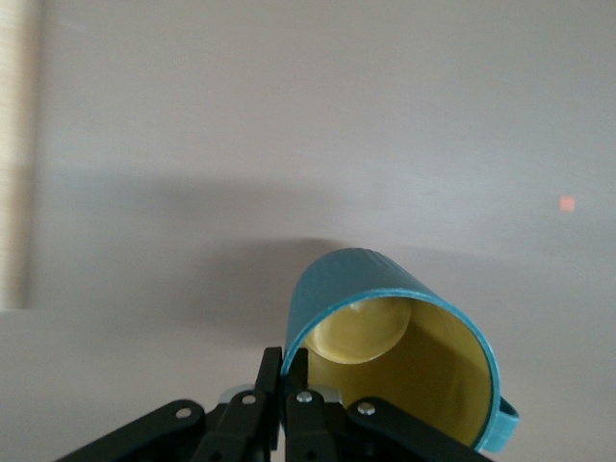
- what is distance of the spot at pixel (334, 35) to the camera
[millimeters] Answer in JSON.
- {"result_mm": 263}
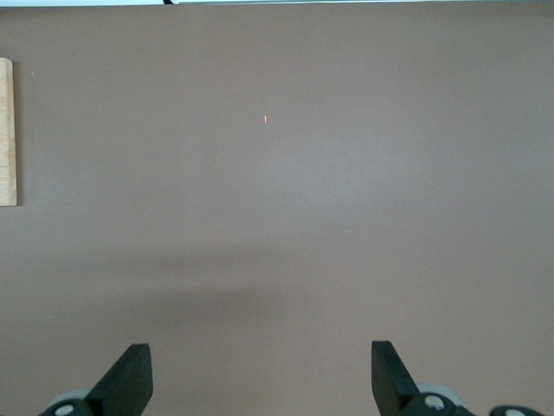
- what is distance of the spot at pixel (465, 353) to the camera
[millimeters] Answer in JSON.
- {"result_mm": 615}
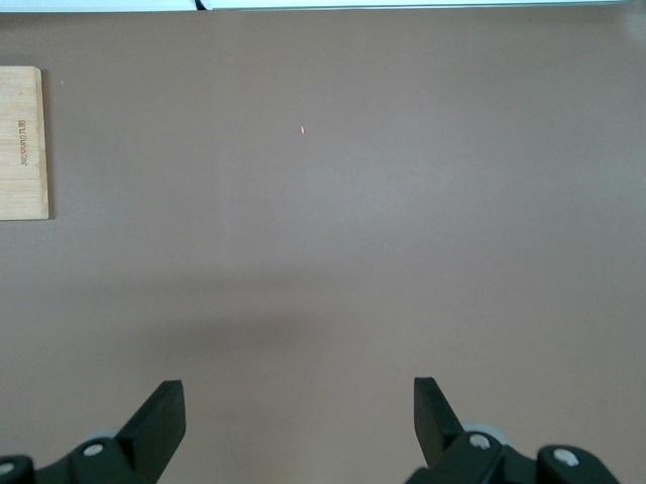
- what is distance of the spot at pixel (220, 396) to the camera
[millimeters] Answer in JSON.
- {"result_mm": 640}
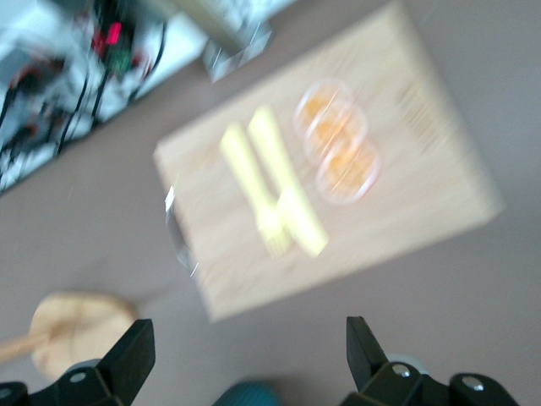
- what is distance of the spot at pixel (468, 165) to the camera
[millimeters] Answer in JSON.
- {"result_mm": 329}
